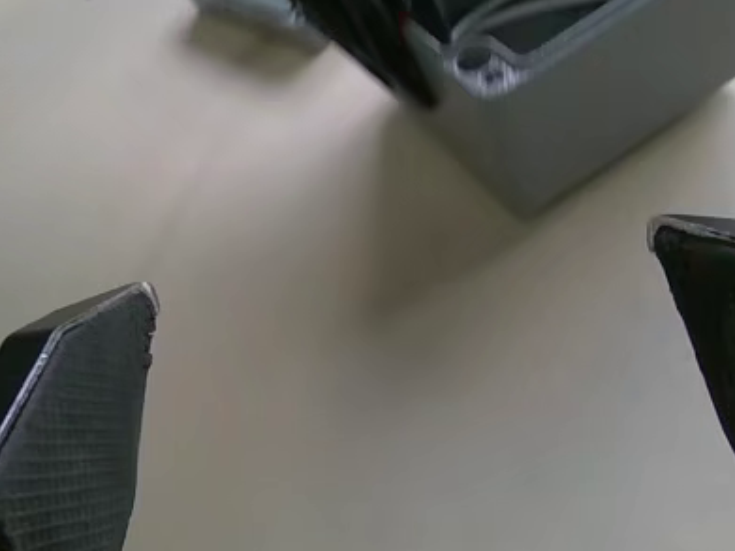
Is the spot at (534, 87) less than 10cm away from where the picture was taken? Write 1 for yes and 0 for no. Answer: 0
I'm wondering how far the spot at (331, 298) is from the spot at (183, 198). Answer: Somewhere around 8.0cm.
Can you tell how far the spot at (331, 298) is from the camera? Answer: 21.1cm, roughly.
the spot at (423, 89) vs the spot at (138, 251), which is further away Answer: The spot at (138, 251) is the more distant one.
